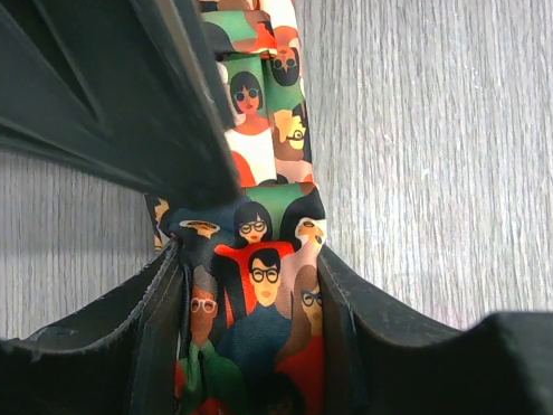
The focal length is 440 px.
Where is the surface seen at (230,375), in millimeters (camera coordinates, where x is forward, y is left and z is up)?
(107, 11, -41)

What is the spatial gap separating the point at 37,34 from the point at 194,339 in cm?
6.6

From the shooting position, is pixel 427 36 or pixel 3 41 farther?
pixel 427 36

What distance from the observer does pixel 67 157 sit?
3.40 inches

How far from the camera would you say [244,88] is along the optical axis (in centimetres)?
13.3

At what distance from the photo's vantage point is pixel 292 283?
4.36 inches

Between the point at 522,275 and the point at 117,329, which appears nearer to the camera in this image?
the point at 117,329

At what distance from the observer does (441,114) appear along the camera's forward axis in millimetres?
159

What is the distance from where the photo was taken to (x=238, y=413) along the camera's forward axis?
10.9cm

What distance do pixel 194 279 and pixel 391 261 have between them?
7.6 cm

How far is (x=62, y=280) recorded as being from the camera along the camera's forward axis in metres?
0.153

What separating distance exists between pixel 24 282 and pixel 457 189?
15.7 cm

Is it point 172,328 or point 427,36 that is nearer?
point 172,328

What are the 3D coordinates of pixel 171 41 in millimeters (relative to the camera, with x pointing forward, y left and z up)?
(67, 16, 26)

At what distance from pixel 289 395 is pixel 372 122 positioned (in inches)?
3.80

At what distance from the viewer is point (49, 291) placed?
0.152 metres

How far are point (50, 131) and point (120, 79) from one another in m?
0.020

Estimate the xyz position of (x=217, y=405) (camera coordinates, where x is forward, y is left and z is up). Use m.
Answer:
(0.108, 0.015, -0.049)

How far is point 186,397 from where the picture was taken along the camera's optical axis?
0.084m

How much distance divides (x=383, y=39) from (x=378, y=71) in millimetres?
12

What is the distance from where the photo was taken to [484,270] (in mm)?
156
